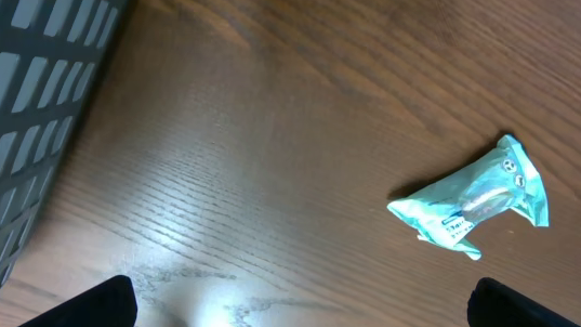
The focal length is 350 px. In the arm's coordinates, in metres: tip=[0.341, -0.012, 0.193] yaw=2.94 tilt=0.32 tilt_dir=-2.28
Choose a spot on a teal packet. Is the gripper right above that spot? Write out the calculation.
Teal packet: at (496, 186)
Going straight down, the gripper lands at: (260, 170)
Error right in the picture ≈ 0.187 m
Error up in the picture ≈ -0.009 m
Picture right, in the arm's axes = (cos(yaw), sin(yaw)) = (cos(2.94), sin(2.94)) = (-0.980, 0.200)
Picture up, in the arm's axes = (-sin(yaw), cos(yaw)) = (-0.200, -0.980)
Move = error right × picture right + error up × picture up = 0.187 × (-0.980, 0.200) + (-0.009) × (-0.200, -0.980) = (-0.181, 0.046) m
New position = tip + move = (0.341, -0.012) + (-0.181, 0.046) = (0.160, 0.034) m
Length of the move = √((-0.181)² + 0.046²) = 0.187 m
Lined up (within 0.02 m)? 0.187 ≥ 0.02, so no
